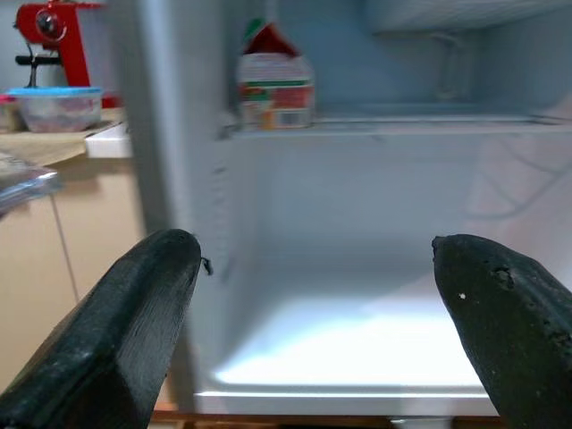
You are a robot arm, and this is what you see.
[request] camera to the point at 466,68 distance pls
[metres] Tell me briefly.
[reply] It's roughly 0.507 metres from the lens.
[request] The point at 17,138 farther than the point at 163,144 by in metres? Tell me briefly.
[reply] by 0.459 metres
[request] What depth does the camera see the point at 198,318 at in metres? Tell me briefly.
[reply] Roughly 0.279 metres from the viewpoint.
[request] Tell me the distance between the camera and the point at 512,199. [metres] Tell me briefly.
[reply] Maybe 0.423 metres.
[request] Tell me how far into the scene the point at 83,335 sits, measured from the camera. [metres] Tell me briefly.
[reply] It's roughly 0.057 metres from the lens.
[request] So how far away from us is the point at 564,206 in this picture in metres? Tell me briefly.
[reply] Maybe 0.368 metres.
